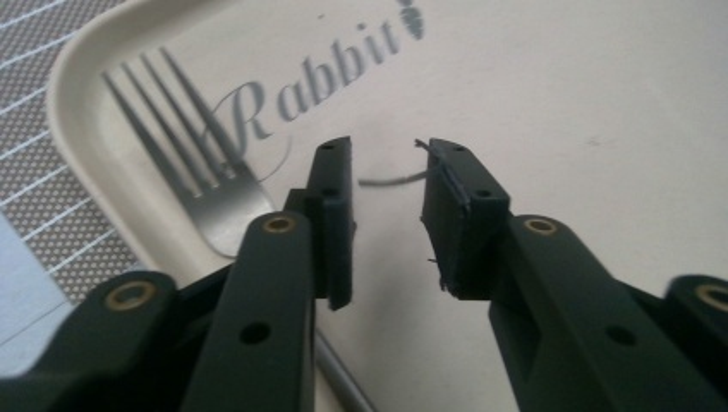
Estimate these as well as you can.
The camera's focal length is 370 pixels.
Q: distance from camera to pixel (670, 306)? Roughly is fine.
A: Pixel (670, 306) sits about 6 cm away.
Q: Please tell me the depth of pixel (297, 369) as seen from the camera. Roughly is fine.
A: It's roughly 5 cm from the lens.
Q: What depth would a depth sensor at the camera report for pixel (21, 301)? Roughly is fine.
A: Roughly 11 cm.
